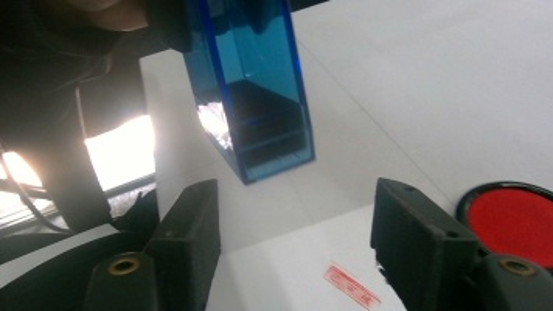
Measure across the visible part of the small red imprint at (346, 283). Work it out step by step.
Real span: about 3.3 cm
Opposite edges: (327, 269), (373, 303)
Span in the image = sqrt((373 - 327)^2 + (303 - 269)^2) = 57 px
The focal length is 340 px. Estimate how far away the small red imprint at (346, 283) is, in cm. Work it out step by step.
Distance from the camera = focal length * real span / span in the image = 340 * 3.3 / 57 = 19.7 cm
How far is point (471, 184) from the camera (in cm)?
23.5
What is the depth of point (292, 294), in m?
0.206
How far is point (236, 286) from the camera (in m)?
0.216
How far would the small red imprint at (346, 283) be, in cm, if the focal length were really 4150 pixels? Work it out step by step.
Distance from the camera = focal length * real span / span in the image = 4150 * 3.3 / 57 = 240.3 cm
